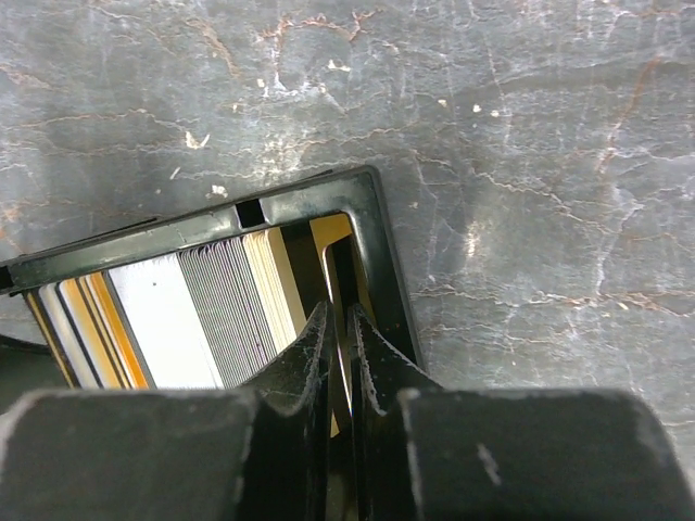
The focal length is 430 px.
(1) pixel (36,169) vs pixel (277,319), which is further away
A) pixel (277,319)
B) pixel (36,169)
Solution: B
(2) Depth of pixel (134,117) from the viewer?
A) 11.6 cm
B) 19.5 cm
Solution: B
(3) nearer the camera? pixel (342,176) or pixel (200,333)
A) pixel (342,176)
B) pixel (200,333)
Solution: A
